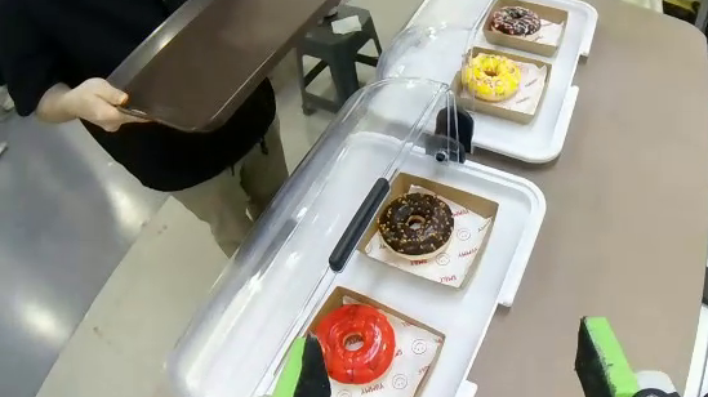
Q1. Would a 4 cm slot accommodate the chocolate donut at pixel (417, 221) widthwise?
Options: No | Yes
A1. No

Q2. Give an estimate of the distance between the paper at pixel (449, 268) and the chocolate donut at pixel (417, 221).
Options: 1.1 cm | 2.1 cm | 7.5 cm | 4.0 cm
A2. 7.5 cm

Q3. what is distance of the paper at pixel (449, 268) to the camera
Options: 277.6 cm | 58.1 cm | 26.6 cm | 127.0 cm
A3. 58.1 cm

